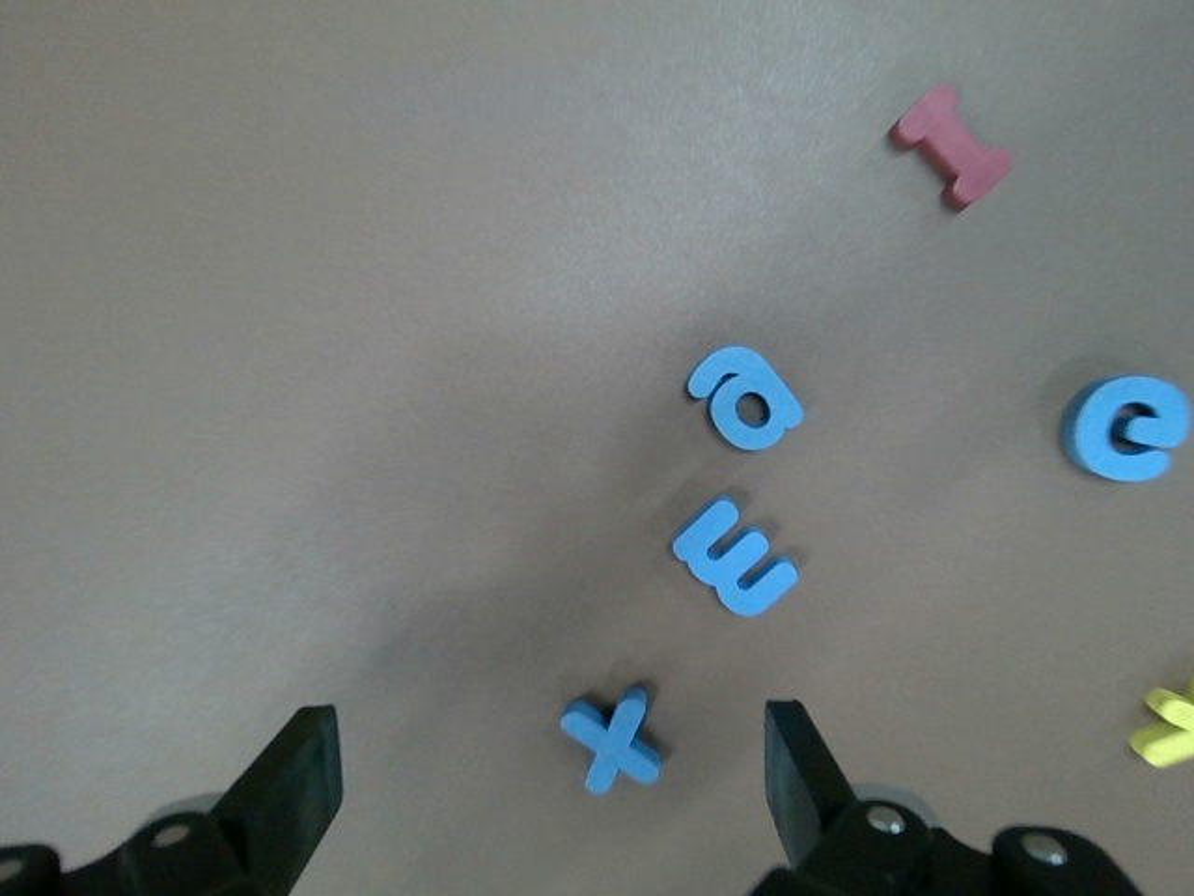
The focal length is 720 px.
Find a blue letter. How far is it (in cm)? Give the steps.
Pixel: (1138, 411)
Edge pixels: (1126, 376), (1126, 480)
Apparent size = 480 - 376 = 104 px
Actual size ≈ 3.2 cm
Depth = focal length × actual size / apparent size = 720 × 3.2 / 104 = 22.2 cm
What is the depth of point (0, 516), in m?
0.245
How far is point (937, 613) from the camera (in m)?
0.235
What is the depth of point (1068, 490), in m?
0.225
